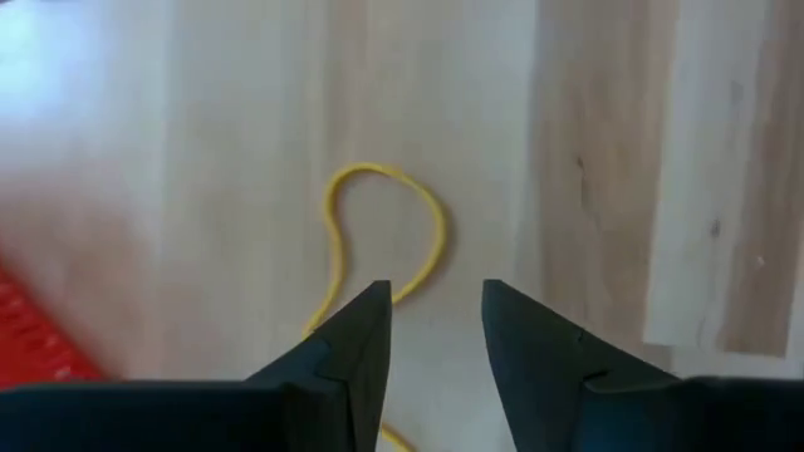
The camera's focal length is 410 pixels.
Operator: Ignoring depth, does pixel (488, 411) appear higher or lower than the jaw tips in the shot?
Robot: Pixel (488, 411) is lower in the shot.
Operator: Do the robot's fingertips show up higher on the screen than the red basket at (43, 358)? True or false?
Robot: True.
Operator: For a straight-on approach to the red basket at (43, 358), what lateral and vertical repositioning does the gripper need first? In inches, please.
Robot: Approximately 5.7 inches to the left and 1.6 inches down.
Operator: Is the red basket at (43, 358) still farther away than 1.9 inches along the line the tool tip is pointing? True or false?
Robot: false
